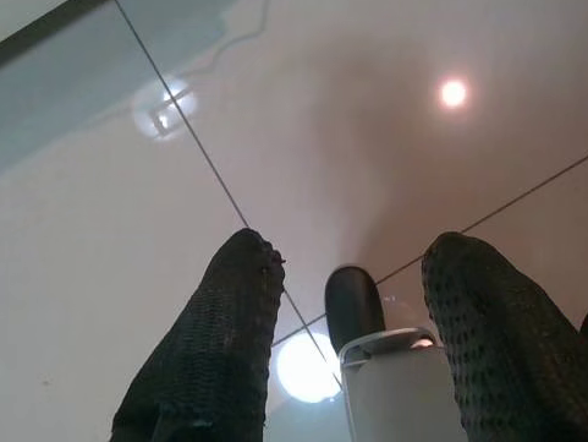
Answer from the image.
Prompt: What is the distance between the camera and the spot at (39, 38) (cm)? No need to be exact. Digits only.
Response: 68

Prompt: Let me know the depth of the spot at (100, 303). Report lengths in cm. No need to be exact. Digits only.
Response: 65

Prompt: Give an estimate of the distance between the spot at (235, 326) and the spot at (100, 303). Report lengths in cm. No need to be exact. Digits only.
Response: 63

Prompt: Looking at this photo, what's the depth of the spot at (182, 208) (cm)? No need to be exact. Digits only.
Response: 65

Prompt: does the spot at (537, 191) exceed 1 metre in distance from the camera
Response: no

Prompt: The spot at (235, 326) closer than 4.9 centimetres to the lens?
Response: no

